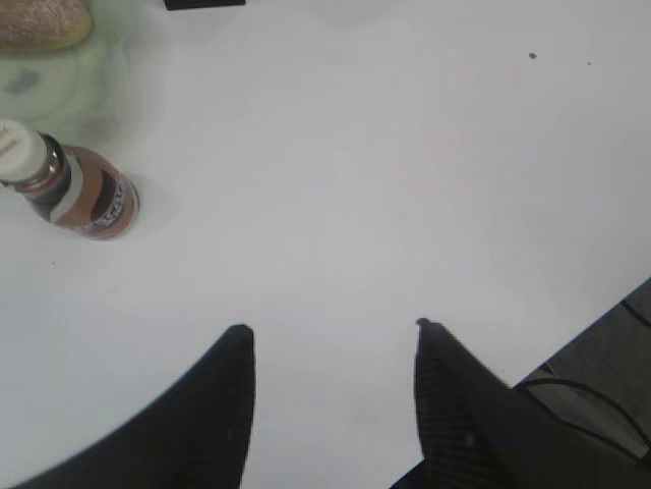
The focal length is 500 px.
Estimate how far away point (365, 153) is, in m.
0.451
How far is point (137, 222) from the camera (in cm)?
42.3
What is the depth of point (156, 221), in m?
0.424
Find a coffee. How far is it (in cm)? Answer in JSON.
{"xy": [76, 188], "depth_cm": 31.7}
